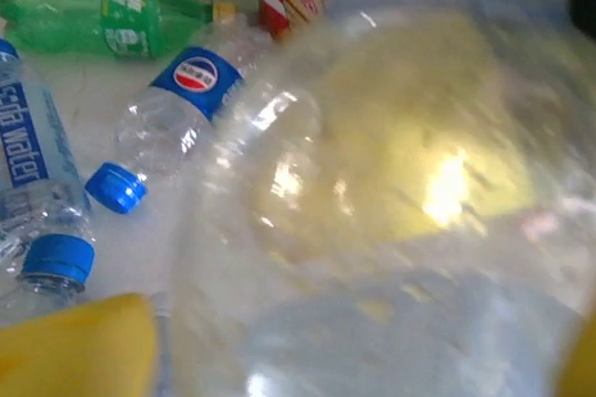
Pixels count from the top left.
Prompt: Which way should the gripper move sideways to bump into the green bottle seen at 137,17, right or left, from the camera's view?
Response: left

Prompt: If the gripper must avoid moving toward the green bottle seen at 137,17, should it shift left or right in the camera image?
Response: right

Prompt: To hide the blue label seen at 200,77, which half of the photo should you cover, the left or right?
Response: left

